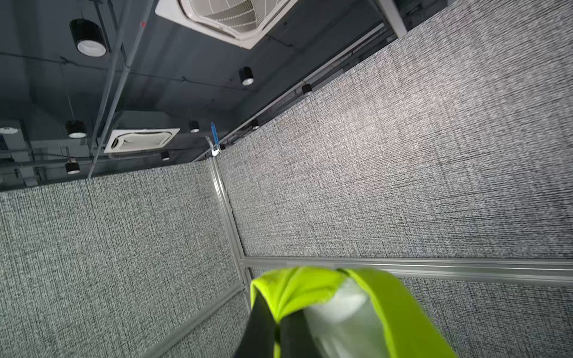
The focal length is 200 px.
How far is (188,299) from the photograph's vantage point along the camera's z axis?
74.8cm

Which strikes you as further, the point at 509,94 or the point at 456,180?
the point at 456,180

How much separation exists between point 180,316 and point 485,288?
874 millimetres

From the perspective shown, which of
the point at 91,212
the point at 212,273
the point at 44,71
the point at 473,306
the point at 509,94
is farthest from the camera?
the point at 44,71

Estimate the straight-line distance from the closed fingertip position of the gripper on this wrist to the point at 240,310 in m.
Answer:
0.96

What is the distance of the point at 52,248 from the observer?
0.54 metres

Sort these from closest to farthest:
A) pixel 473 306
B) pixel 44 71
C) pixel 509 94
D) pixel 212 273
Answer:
pixel 509 94 → pixel 473 306 → pixel 212 273 → pixel 44 71

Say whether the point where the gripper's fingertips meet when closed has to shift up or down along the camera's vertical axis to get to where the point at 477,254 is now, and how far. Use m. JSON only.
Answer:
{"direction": "down", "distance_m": 0.109}

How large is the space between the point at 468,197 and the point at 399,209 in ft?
0.42

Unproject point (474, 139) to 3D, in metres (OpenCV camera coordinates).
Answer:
(0.379, -0.059, 0.386)

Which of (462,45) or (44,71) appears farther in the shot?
(44,71)

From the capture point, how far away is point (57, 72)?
8.061ft

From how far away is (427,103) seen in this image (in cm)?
42.2

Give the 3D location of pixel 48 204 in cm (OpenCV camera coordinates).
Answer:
(-63.6, 8.4, 55.3)

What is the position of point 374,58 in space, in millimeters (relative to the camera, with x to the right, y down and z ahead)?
(224, -250, 469)

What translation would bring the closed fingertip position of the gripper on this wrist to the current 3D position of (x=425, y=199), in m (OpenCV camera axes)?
(0.335, 0.008, 0.360)

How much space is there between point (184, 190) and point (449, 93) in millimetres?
875

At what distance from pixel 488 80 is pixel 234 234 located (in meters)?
0.92

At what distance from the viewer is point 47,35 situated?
2042mm

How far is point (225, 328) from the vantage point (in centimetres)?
82.0

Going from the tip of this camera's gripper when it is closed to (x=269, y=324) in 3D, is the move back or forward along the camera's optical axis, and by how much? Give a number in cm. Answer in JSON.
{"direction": "back", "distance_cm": 3.0}

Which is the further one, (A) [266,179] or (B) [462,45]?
(A) [266,179]

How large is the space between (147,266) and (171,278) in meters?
0.09

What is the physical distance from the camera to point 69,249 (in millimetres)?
563

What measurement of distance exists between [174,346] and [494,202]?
0.96 metres

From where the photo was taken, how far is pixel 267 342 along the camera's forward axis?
58mm

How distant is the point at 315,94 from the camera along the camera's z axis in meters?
0.58
